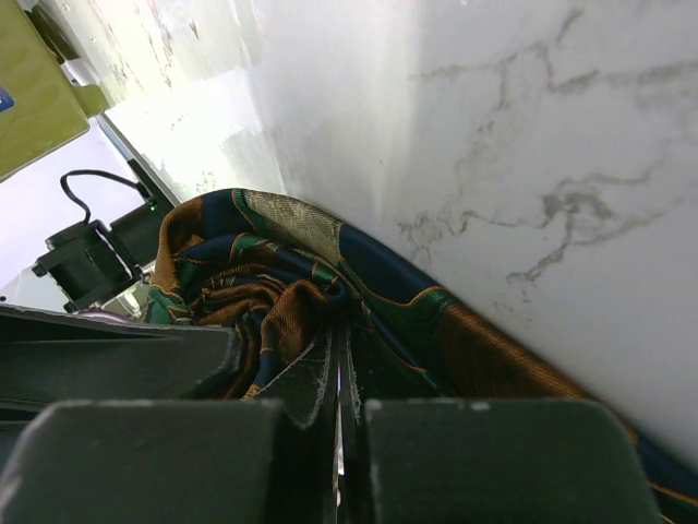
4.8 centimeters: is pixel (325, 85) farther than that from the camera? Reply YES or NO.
YES
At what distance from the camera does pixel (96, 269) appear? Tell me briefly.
Depth: 44.8 centimeters.
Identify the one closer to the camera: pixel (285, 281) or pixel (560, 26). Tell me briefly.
Pixel (560, 26).
